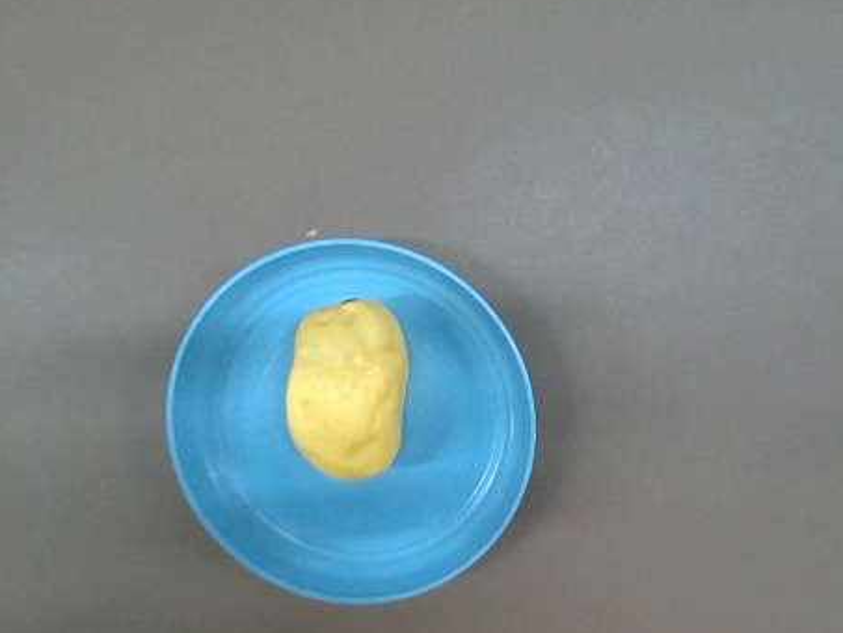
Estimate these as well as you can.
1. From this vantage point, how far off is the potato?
35.4 cm
